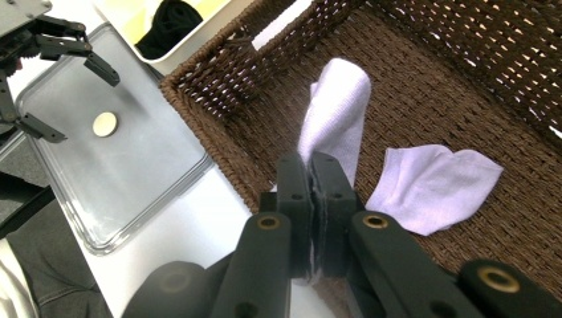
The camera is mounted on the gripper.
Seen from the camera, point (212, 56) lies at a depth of 25.6 cm.
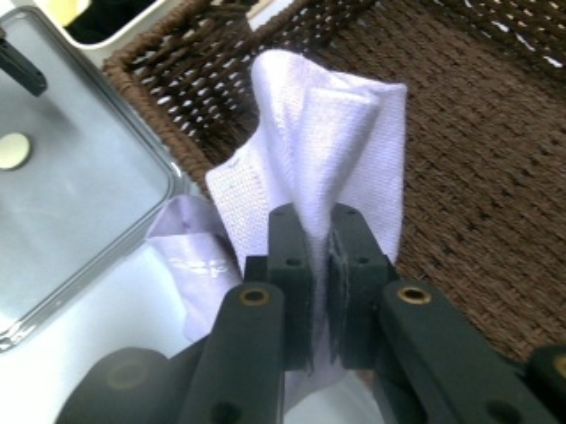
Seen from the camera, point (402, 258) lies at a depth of 26.6 cm.
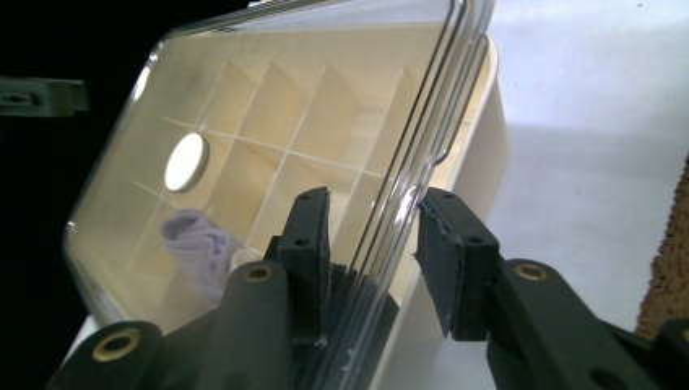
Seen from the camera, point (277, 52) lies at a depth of 25.1 cm.
